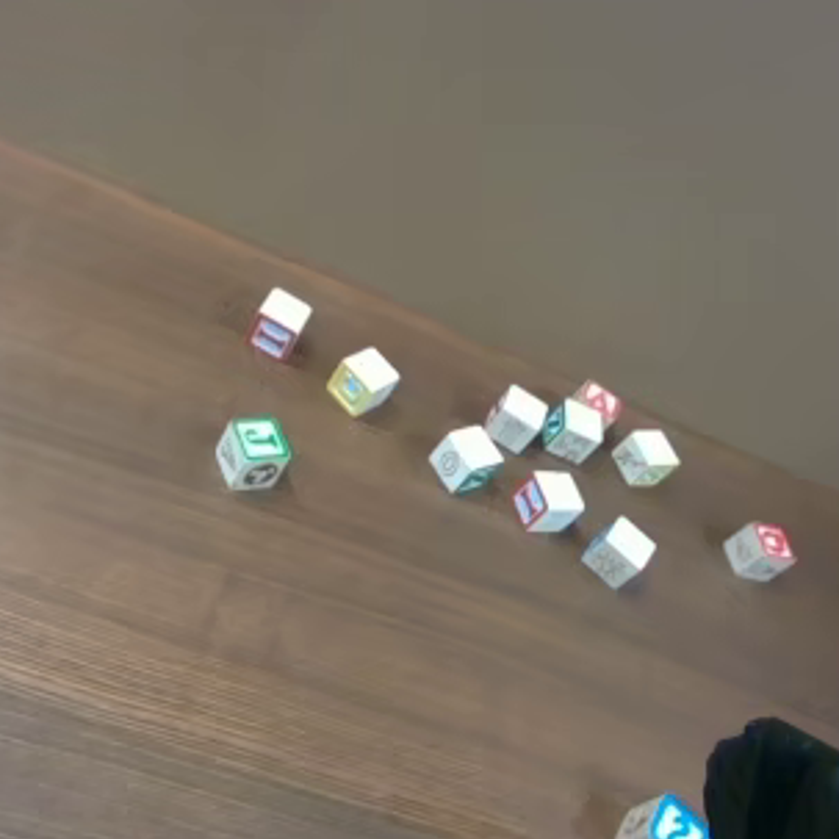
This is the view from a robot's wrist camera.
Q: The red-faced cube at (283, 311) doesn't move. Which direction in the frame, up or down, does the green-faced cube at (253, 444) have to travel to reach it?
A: up
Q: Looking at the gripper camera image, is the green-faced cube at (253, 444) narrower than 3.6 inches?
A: yes
